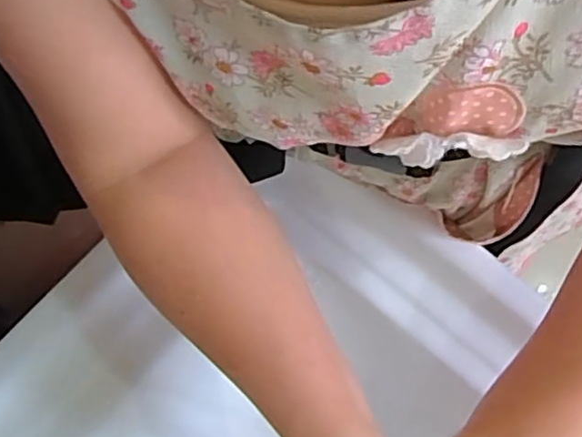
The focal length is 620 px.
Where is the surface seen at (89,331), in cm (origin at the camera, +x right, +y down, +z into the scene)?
(-15.0, 8.4, 44.6)

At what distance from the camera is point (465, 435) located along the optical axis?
0.329 m

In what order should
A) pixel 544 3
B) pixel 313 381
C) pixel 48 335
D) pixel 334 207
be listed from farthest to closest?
pixel 334 207, pixel 48 335, pixel 313 381, pixel 544 3

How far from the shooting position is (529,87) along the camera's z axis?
256 millimetres

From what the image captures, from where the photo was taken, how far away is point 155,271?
0.996 ft

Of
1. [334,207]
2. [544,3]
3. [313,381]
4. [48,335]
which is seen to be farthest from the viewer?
[334,207]

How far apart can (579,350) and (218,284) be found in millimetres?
178

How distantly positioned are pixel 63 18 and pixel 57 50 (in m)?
0.014

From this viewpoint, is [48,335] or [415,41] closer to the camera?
[415,41]

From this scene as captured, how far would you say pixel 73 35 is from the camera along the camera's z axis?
24.0 cm

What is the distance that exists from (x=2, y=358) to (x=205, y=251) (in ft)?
0.739

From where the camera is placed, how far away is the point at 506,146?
274mm

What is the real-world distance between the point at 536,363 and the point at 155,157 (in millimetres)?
218

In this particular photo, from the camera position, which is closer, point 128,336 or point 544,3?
point 544,3

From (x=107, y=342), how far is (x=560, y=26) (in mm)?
354

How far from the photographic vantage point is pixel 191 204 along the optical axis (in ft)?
1.003

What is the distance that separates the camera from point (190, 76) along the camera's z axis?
0.876 ft

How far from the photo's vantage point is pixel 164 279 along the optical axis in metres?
0.302

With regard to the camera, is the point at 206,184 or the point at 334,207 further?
the point at 334,207

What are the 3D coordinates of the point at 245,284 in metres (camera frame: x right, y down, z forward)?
(-0.023, 0.033, 0.305)

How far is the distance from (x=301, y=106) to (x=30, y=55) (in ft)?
0.352

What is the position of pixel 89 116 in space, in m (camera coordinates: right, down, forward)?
(-0.086, -0.042, 0.267)

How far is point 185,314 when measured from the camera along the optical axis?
0.998 ft
